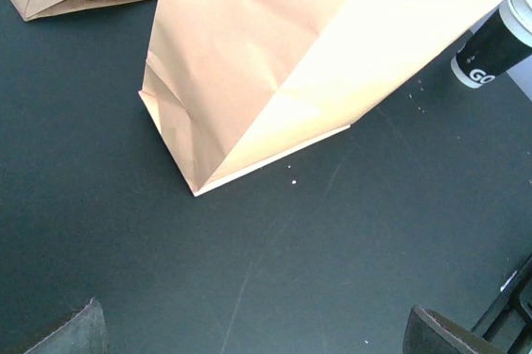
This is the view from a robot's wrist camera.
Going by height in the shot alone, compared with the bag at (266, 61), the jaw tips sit lower.
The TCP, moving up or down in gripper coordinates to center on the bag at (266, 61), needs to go 5.4 cm up.
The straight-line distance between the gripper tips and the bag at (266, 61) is 14.0 cm.
